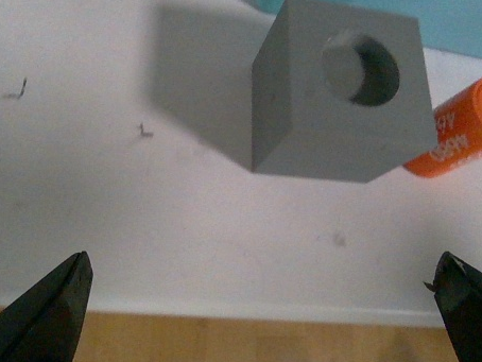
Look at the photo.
The arm's lateral step to align the jaws with the cylinder is 5.9in to the right.
Distance from the fingertips to the recessed cube: 7.1in.
Projected onto the approach axis, the distance from the fingertips to the cylinder comes to 6.4in.
